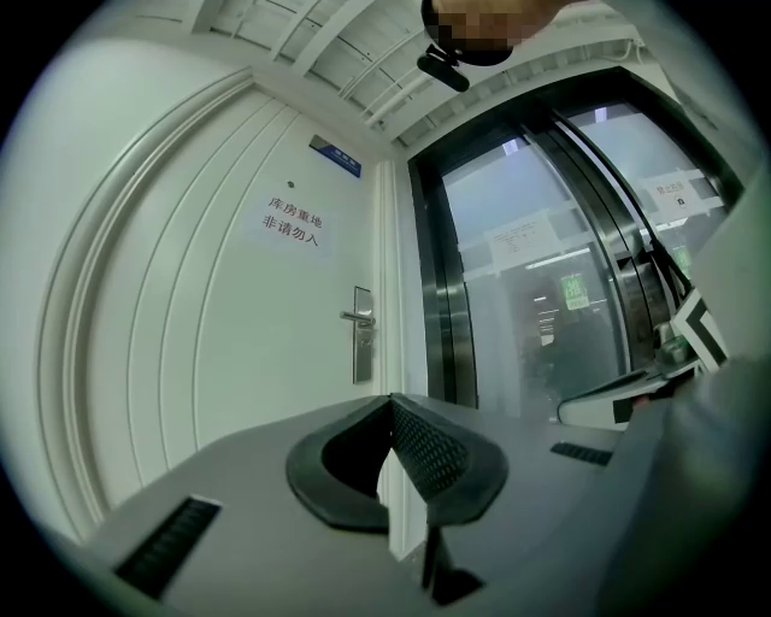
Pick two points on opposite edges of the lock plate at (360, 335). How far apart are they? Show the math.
Real size ≈ 33.0 cm
Opposite edges: (363, 288), (363, 382)
Apparent size = 382 - 288 = 94 px
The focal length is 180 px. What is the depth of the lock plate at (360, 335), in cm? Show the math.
Depth = focal length * real size / apparent size = 180 * 33.0 / 94 = 63.2 cm
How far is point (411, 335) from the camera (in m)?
0.764
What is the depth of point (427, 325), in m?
0.851
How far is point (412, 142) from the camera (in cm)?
124.1
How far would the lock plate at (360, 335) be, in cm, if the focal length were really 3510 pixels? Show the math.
Depth = focal length * real size / apparent size = 3510 * 33.0 / 94 = 1232.2 cm
